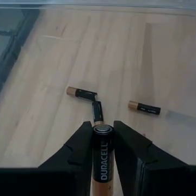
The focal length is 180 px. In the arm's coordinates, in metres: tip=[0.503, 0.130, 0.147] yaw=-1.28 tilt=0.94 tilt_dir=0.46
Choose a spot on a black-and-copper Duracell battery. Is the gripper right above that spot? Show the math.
Black-and-copper Duracell battery: at (102, 158)
Where the gripper would land: (99, 130)
Offset right in the image: about 0.001 m
Offset up in the image: about -0.019 m
Image right, in the arm's axes = (cos(yaw), sin(yaw)) = (cos(-1.28), sin(-1.28)) = (0.287, -0.958)
Image up, in the arm's axes = (-sin(yaw), cos(yaw)) = (0.958, 0.287)
Move = offset right * image right + offset up * image up = 0.001 * (0.287, -0.958) + (-0.019) * (0.958, 0.287) = (-0.018, -0.006) m
Goal = tip + move = (0.503, 0.130) + (-0.018, -0.006) = (0.485, 0.124) m
Length of the move = sqrt((-0.018)^2 + (-0.006)^2) = 0.019 m
Lined up (within 0.02 m)? 0.019 < 0.02, so yes
